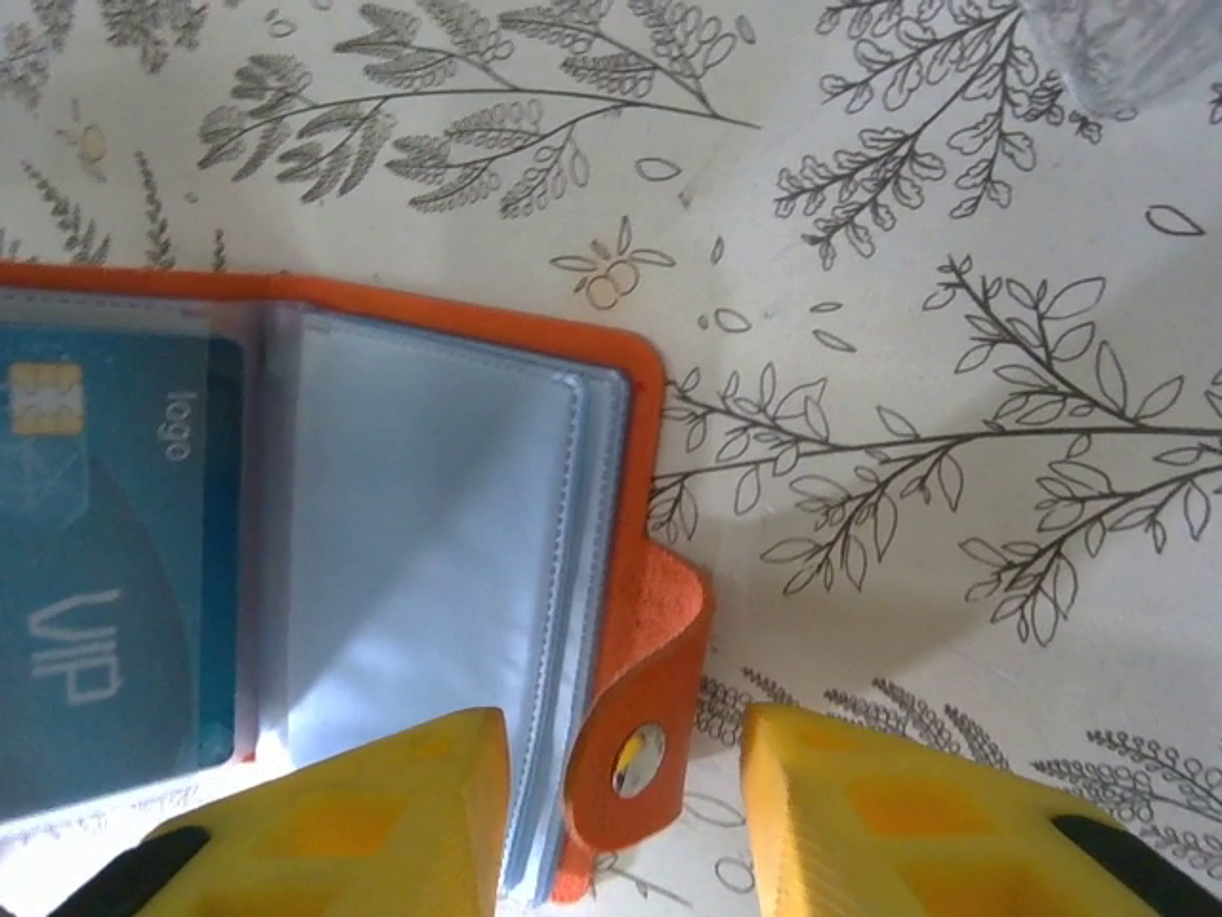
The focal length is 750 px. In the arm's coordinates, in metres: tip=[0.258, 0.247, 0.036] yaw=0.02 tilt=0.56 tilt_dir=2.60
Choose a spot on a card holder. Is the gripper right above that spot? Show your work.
Card holder: at (447, 553)
Where the gripper would land: (629, 739)
Offset right in the image ≈ -0.043 m
Offset up in the image ≈ 0.015 m
Image right, in the arm's axes = (cos(yaw), sin(yaw)) = (cos(0.02), sin(0.02)) = (1.000, 0.020)
Image up, in the arm's axes = (-sin(yaw), cos(yaw)) = (-0.020, 1.000)
Move = offset right * image right + offset up * image up = -0.043 * (1.000, 0.020) + 0.015 * (-0.020, 1.000) = (-0.043, 0.014) m
Goal = tip + move = (0.258, 0.247) + (-0.043, 0.014) = (0.215, 0.261) m
Length of the move = sqrt((-0.043)^2 + 0.014^2) = 0.045 m
Lined up (within 0.02 m)? 0.045 >= 0.02, so no
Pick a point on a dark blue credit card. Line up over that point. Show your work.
Dark blue credit card: at (121, 421)
Where the gripper would land: (629, 739)
Offset right in the image ≈ -0.086 m
Offset up in the image ≈ 0.039 m
Image right, in the arm's axes = (cos(yaw), sin(yaw)) = (cos(0.02), sin(0.02)) = (1.000, 0.020)
Image up, in the arm's axes = (-sin(yaw), cos(yaw)) = (-0.020, 1.000)
Move = offset right * image right + offset up * image up = -0.086 * (1.000, 0.020) + 0.039 * (-0.020, 1.000) = (-0.087, 0.037) m
Goal = tip + move = (0.258, 0.247) + (-0.087, 0.037) = (0.171, 0.284) m
Length of the move = sqrt((-0.087)^2 + 0.037^2) = 0.095 m
Already lined up (within 0.02 m)? 0.095 >= 0.02, so no
